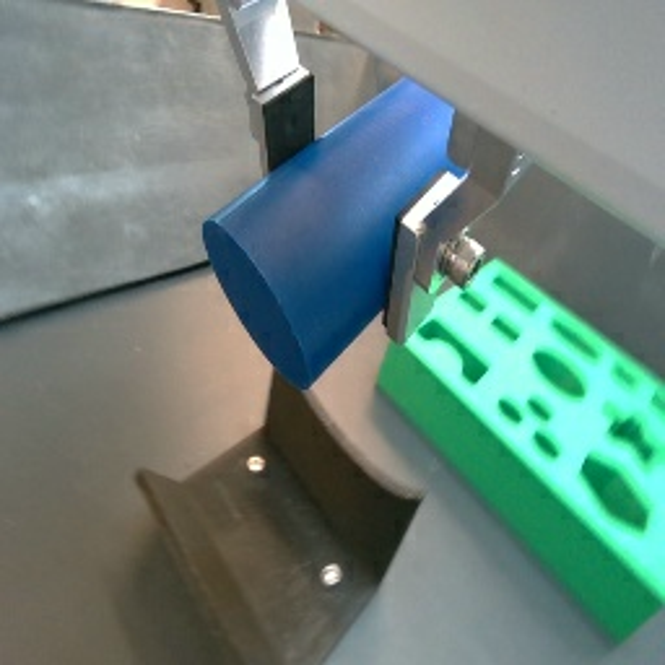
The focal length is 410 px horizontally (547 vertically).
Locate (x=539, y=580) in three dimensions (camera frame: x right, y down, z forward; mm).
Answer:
(158, 137, 296)

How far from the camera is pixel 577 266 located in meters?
0.522

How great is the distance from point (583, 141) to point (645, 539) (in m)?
0.310

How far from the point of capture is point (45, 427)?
10.68 inches

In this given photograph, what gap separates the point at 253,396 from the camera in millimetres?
336

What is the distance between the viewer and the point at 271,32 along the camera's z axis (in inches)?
5.26

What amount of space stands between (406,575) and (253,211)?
22.7cm

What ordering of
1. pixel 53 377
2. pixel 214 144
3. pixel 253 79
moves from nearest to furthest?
pixel 253 79, pixel 53 377, pixel 214 144

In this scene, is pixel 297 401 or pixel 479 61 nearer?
pixel 479 61

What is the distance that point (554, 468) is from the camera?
298 millimetres

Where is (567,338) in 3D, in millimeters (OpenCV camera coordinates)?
(270, 5, 448)

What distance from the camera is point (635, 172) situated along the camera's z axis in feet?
0.194

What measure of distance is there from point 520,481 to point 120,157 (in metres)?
0.406

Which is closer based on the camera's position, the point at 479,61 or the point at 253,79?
the point at 479,61

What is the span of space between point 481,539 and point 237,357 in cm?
22.7

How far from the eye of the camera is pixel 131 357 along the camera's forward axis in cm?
32.7

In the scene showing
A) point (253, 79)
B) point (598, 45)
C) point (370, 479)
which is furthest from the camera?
point (370, 479)

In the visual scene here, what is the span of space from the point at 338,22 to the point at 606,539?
0.999ft

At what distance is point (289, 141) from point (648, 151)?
11.1 centimetres

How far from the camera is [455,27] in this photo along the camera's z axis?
69 mm

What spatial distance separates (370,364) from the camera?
0.400 metres

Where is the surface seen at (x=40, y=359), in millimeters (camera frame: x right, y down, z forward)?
(-215, 16, 304)

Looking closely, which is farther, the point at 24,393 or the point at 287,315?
the point at 24,393
